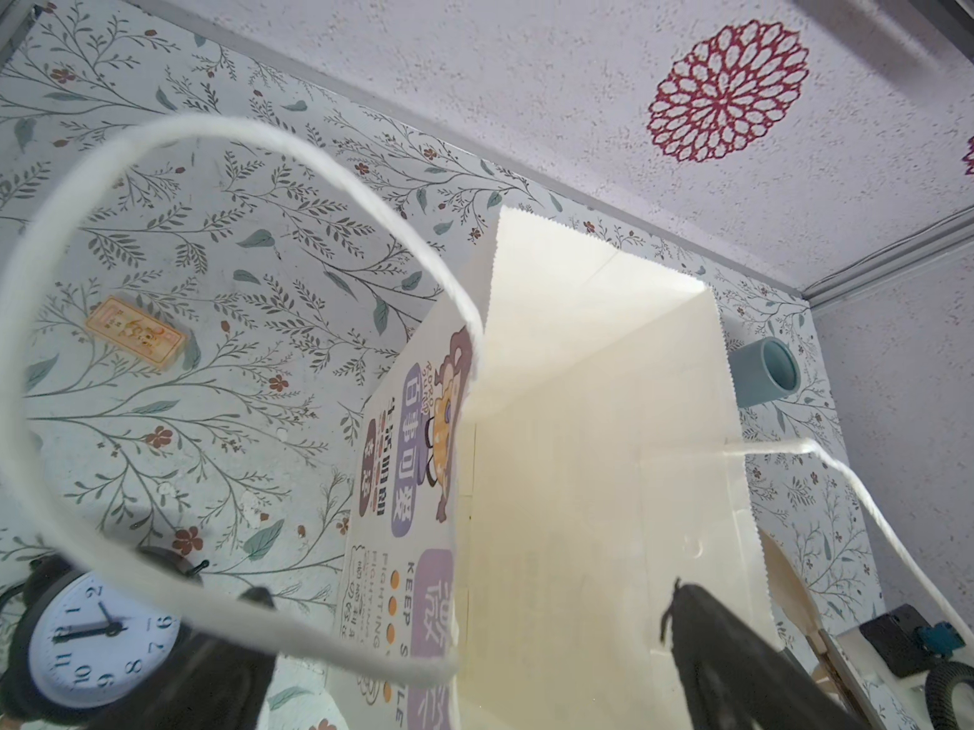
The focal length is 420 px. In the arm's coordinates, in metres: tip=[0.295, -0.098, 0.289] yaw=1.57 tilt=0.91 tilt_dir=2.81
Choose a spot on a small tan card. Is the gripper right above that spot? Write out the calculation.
Small tan card: pixel (117, 321)
Spot straight below the gripper: (339, 568)
Error right in the picture ~ -0.181 m
Error up in the picture ~ 0.166 m
Picture right, in the arm's axes = (cos(yaw), sin(yaw)) = (cos(1.57), sin(1.57)) = (0.001, 1.000)
Picture up, in the arm's axes = (-sin(yaw), cos(yaw)) = (-1.000, 0.001)
Move = error right * picture right + error up * picture up = -0.181 * (0.001, 1.000) + 0.166 * (-1.000, 0.001) = (-0.166, -0.181) m
New position = tip + move = (0.295, -0.098) + (-0.166, -0.181) = (0.129, -0.279) m
Length of the move = sqrt((-0.166)**2 + (-0.181)**2) = 0.246 m
Lined up (within 0.02 m)? 0.246 >= 0.02, so no
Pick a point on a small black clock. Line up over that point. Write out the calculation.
Small black clock: pixel (92, 641)
Spot straight below the gripper: (339, 568)
Error right in the picture ~ -0.141 m
Error up in the picture ~ -0.034 m
Picture right, in the arm's axes = (cos(yaw), sin(yaw)) = (cos(1.57), sin(1.57)) = (0.001, 1.000)
Picture up, in the arm's axes = (-sin(yaw), cos(yaw)) = (-1.000, 0.001)
Move = error right * picture right + error up * picture up = -0.141 * (0.001, 1.000) + (-0.034) * (-1.000, 0.001) = (0.034, -0.141) m
New position = tip + move = (0.295, -0.098) + (0.034, -0.141) = (0.329, -0.239) m
Length of the move = sqrt(0.034**2 + (-0.141)**2) = 0.145 m
Already lined up (within 0.02 m)? 0.145 >= 0.02, so no
